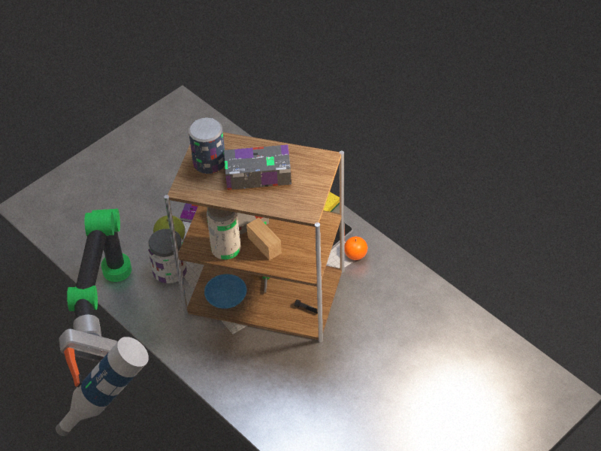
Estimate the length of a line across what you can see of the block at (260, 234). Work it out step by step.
Real span ≈ 10.0 cm
Edges: (249, 223), (279, 254)
Span in pixels = √((279 - 249)² + (254 - 223)²) = 43 px
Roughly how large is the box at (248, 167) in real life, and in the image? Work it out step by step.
Real span ≈ 13.9 cm
Edges: (226, 170), (289, 164)
Span in pixels = √((289 - 226)² + (170 - 164)²) = 63 px
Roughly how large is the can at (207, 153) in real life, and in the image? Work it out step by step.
Real span ≈ 12.5 cm
Edges: (204, 118), (210, 173)
Span in pixels = √((210 - 204)² + (173 - 118)²) = 55 px
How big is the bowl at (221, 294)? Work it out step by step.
Real span ≈ 9.5 cm
Edges: (212, 304), (238, 277)
Span in pixels = √((238 - 212)² + (304 - 277)²) = 37 px
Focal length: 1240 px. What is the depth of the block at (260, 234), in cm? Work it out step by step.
Depth = focal length · real span / span in pixels = 1240 · 10.0 / 43 = 288.4 cm
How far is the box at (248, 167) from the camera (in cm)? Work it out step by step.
Depth = focal length · real span / span in pixels = 1240 · 13.9 / 63 = 273.6 cm
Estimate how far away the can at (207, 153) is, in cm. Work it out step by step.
Depth = focal length · real span / span in pixels = 1240 · 12.5 / 55 = 281.8 cm
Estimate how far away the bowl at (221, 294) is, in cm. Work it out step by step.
Depth = focal length · real span / span in pixels = 1240 · 9.5 / 37 = 318.4 cm
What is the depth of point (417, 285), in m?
3.085
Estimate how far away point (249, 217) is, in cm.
291.5
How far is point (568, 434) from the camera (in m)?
2.814
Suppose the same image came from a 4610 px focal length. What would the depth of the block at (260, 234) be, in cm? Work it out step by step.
Depth = focal length · real span / span in pixels = 4610 · 10.0 / 43 = 1072.1 cm
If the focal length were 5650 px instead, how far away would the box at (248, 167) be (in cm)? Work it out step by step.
Depth = focal length · real span / span in pixels = 5650 · 13.9 / 63 = 1246.6 cm
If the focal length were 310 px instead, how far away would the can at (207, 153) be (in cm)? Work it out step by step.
Depth = focal length · real span / span in pixels = 310 · 12.5 / 55 = 70.5 cm
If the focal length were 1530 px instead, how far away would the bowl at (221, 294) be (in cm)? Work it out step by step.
Depth = focal length · real span / span in pixels = 1530 · 9.5 / 37 = 392.8 cm
